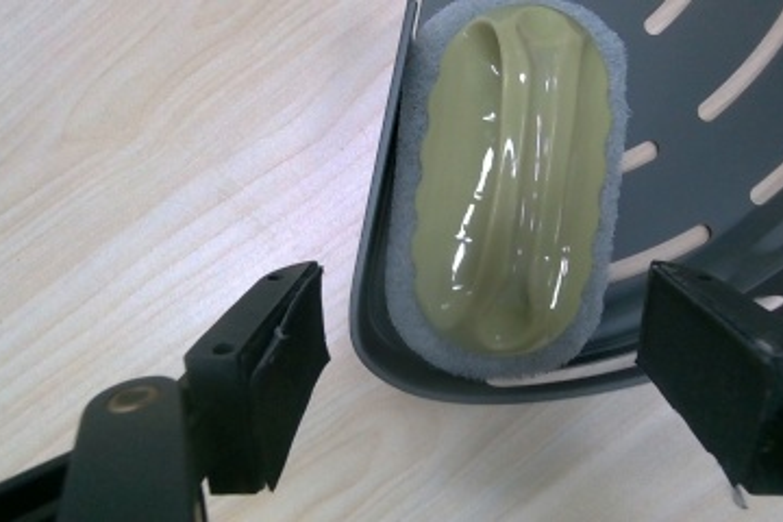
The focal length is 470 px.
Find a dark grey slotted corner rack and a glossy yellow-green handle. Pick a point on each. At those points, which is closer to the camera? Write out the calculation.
Dark grey slotted corner rack: pixel (690, 190), depth ≈ 19.1 cm
Glossy yellow-green handle: pixel (520, 114), depth ≈ 13.7 cm
Depths: 13.7 < 19.1
Closer: glossy yellow-green handle
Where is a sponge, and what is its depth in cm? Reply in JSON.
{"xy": [483, 318], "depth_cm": 14.8}
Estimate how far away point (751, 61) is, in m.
0.188
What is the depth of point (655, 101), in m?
0.189
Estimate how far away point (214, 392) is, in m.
0.068
